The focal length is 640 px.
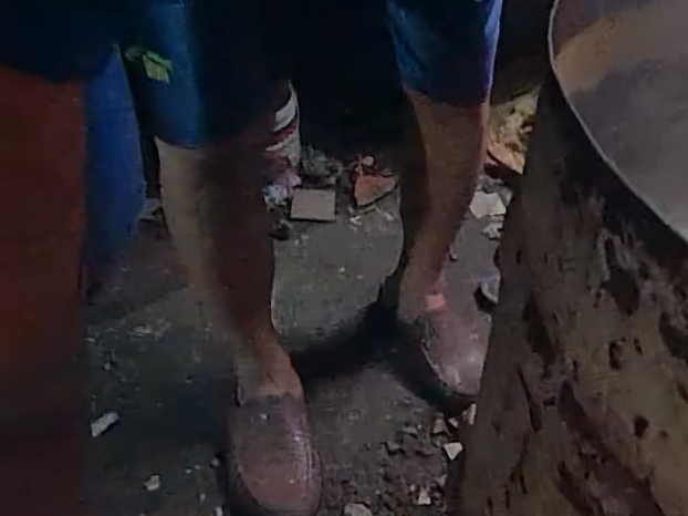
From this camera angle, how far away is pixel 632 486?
0.224 meters

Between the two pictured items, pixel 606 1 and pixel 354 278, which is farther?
pixel 606 1

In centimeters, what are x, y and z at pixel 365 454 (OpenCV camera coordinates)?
(2.9, 26.5, 85.7)

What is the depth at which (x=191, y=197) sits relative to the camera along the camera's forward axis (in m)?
0.677

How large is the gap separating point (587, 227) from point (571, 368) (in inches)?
2.40

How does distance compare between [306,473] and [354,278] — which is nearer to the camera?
[306,473]

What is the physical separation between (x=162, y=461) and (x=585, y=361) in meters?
0.748

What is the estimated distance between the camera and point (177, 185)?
672 millimetres

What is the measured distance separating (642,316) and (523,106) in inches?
53.01

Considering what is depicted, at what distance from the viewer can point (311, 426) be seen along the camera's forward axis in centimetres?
83.1

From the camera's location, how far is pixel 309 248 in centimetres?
124.2

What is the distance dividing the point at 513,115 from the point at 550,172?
126.2 cm

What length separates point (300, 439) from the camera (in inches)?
31.91

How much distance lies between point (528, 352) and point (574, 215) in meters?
0.083

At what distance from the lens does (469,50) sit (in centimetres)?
68.7

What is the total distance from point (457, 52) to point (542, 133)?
1.464 feet

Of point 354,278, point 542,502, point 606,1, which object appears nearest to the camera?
point 542,502

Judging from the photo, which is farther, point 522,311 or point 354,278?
point 354,278

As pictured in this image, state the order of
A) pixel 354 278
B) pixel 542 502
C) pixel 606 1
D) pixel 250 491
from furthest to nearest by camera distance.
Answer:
1. pixel 606 1
2. pixel 354 278
3. pixel 250 491
4. pixel 542 502

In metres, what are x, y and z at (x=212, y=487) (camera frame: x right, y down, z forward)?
(-0.165, 0.289, 0.801)

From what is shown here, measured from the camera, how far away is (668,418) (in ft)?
0.648

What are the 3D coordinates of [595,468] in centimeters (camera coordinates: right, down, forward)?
(9.6, 8.0, 24.2)

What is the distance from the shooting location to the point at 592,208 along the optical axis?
22.1 cm
